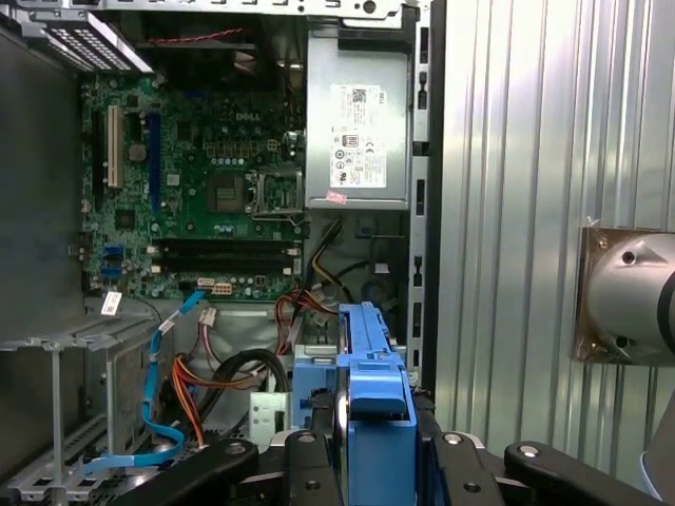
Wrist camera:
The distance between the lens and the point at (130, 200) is 45.3 cm.
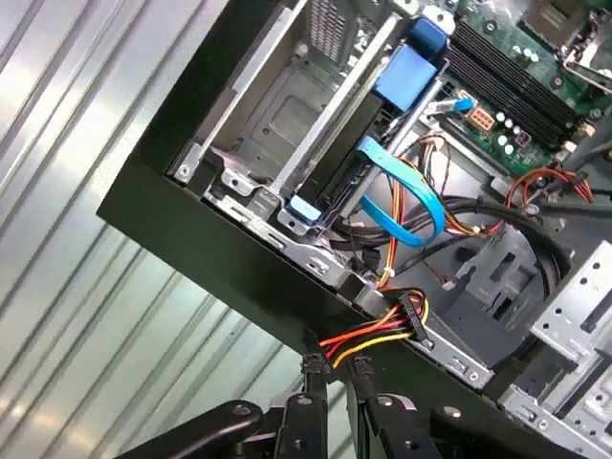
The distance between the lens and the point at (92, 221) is 36.0 cm.
